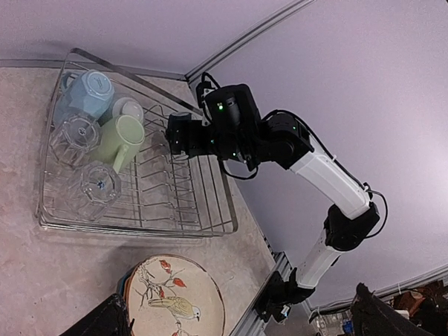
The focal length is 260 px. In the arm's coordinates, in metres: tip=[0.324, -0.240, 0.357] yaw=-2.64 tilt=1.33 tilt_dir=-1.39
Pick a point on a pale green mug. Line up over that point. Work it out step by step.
Pale green mug: pixel (123, 133)
Where the gripper would land: (40, 321)
Offset right in the picture ≈ -0.004 m
Offset up in the picture ≈ 0.278 m
Picture right, in the arm's axes = (cos(yaw), sin(yaw)) = (cos(-2.64), sin(-2.64)) = (-0.877, -0.481)
Picture up, in the arm's axes = (-sin(yaw), cos(yaw)) = (0.481, -0.877)
Move = offset right × picture right + offset up × picture up = -0.004 × (-0.877, -0.481) + 0.278 × (0.481, -0.877) = (0.137, -0.242) m
Goal = tip + move = (0.324, -0.240) + (0.137, -0.242) = (0.461, -0.482) m
Length of the move = √(0.137² + (-0.242)²) = 0.278 m
Lined up already (within 0.02 m)? 0.278 ≥ 0.02, so no
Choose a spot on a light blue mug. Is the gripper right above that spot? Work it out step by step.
Light blue mug: pixel (88, 94)
Where the gripper would land: (40, 321)
Offset right in the picture ≈ -0.085 m, after correcting for the viewing angle (in raw pixels, the point is right of the landing spot)
Offset up in the picture ≈ 0.293 m
Picture right, in the arm's axes = (cos(yaw), sin(yaw)) = (cos(-2.64), sin(-2.64)) = (-0.877, -0.481)
Picture up, in the arm's axes = (-sin(yaw), cos(yaw)) = (0.481, -0.877)
Move = offset right × picture right + offset up × picture up = -0.085 × (-0.877, -0.481) + 0.293 × (0.481, -0.877) = (0.215, -0.216) m
Goal = tip + move = (0.324, -0.240) + (0.215, -0.216) = (0.539, -0.456) m
Length of the move = √(0.215² + (-0.216)²) = 0.305 m
Lined up (within 0.02 m)? 0.305 ≥ 0.02, so no
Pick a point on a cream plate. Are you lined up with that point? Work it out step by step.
Cream plate: pixel (174, 297)
Where the gripper would land: (40, 321)
Offset right in the picture ≈ 0.199 m
Offset up in the picture ≈ 0.096 m
Picture right, in the arm's axes = (cos(yaw), sin(yaw)) = (cos(-2.64), sin(-2.64)) = (-0.877, -0.481)
Picture up, in the arm's axes = (-sin(yaw), cos(yaw)) = (0.481, -0.877)
Move = offset right × picture right + offset up × picture up = 0.199 × (-0.877, -0.481) + 0.096 × (0.481, -0.877) = (-0.128, -0.180) m
Goal = tip + move = (0.324, -0.240) + (-0.128, -0.180) = (0.196, -0.420) m
Length of the move = √((-0.128)² + (-0.180)²) = 0.221 m
Lined up (within 0.02 m)? 0.221 ≥ 0.02, so no
